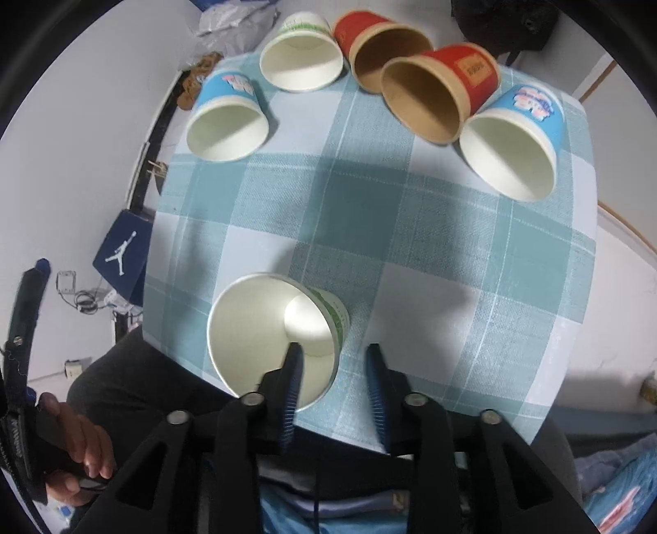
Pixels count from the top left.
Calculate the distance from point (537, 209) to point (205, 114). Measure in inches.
11 inches
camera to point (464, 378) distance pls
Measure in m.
0.17 metres
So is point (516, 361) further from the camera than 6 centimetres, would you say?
Yes
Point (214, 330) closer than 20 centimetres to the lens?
Yes
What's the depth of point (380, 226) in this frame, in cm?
18 centimetres
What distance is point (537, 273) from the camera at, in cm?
15 centimetres
